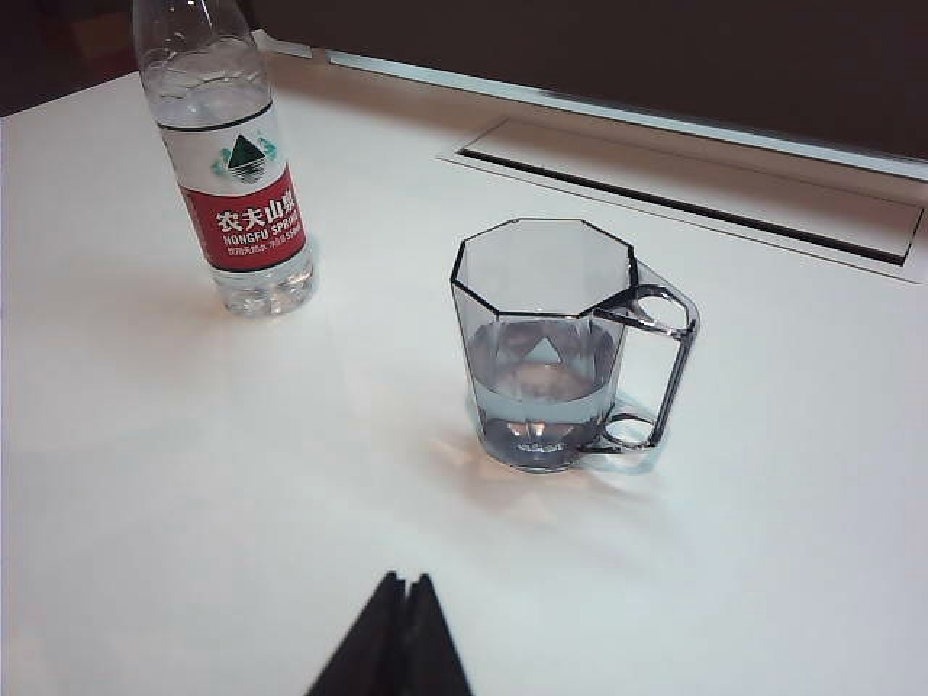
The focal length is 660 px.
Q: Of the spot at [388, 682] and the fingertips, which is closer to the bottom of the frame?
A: the spot at [388, 682]
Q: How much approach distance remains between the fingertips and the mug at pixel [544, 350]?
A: 16.7cm
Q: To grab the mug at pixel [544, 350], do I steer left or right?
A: right
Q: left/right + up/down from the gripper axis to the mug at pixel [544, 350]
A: 3.5cm right; 6.0cm down
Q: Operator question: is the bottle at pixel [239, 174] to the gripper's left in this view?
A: yep
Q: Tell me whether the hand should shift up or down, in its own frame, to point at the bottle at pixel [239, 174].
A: down
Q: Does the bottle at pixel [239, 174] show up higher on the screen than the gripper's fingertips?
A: yep
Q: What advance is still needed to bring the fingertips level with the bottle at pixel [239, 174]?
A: 30.4cm
